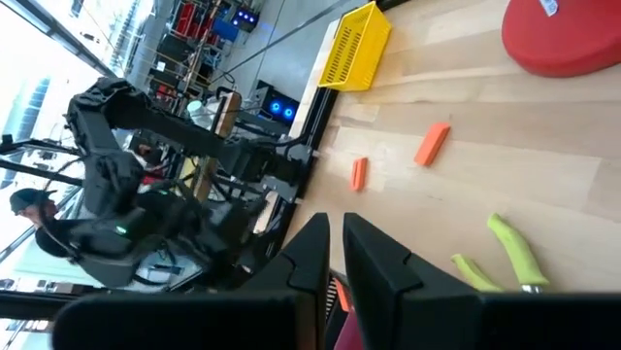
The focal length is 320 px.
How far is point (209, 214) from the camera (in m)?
0.408
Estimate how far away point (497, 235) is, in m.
0.305
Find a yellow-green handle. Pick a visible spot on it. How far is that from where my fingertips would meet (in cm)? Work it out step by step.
Where the fingertips would meet: pixel (339, 227), depth: about 10.9 cm
Yellow-green handle: pixel (527, 270), depth: about 25.5 cm
Forward = object depth - fingertip depth = 25.5 - 10.9 = 14.6 cm
Right of the fingertips: about 16.7 cm
Down from the fingertips: about 6.1 cm
Straight-line distance = sqrt(forward^2 + right^2 + down^2) = sqrt(14.6^2 + 16.7^2 + 6.1^2) = 23.0 cm
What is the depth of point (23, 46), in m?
3.751
